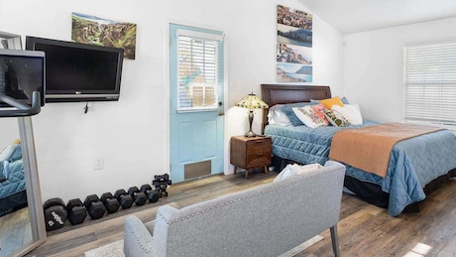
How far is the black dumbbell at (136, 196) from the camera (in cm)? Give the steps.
Endpoints: (132, 186), (143, 205)
Real span ≈ 23.1 cm
Span in pixels = √((143 − 132)² + (205 − 186)²) = 22 px
Focal length ≈ 280 px
Distance from the camera = focal length × real span ÷ span in pixels = 280 × 23.1 ÷ 22 = 294.0 cm
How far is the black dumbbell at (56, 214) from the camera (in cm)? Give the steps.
Endpoints: (55, 197), (55, 230)
Real span ≈ 28.4 cm
Span in pixels = 230 − 197 = 33 px
Distance from the camera = focal length × real span ÷ span in pixels = 280 × 28.4 ÷ 33 = 241.0 cm
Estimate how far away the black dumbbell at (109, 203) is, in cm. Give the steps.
Endpoints: (105, 192), (115, 212)
Real span ≈ 22.4 cm
Span in pixels = √((115 − 105)² + (212 − 192)²) = 22 px
Distance from the camera = focal length × real span ÷ span in pixels = 280 × 22.4 ÷ 22 = 285.1 cm
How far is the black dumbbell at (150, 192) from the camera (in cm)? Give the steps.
Endpoints: (144, 184), (157, 201)
Real span ≈ 23.8 cm
Span in pixels = √((157 − 144)² + (201 − 184)²) = 21 px
Distance from the camera = focal length × real span ÷ span in pixels = 280 × 23.8 ÷ 21 = 317.3 cm
